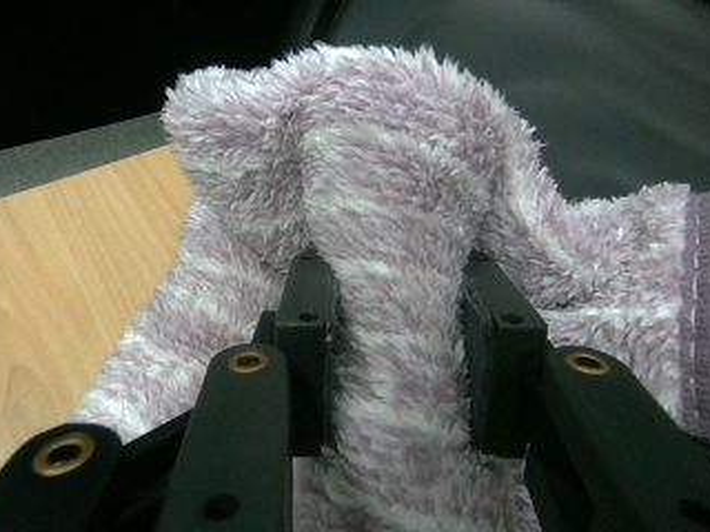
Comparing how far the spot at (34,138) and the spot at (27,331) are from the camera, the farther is the spot at (34,138).
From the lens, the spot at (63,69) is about one hundred two centimetres away.
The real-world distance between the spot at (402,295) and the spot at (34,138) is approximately one hundred thirty centimetres.
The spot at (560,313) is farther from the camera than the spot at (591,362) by four centimetres.
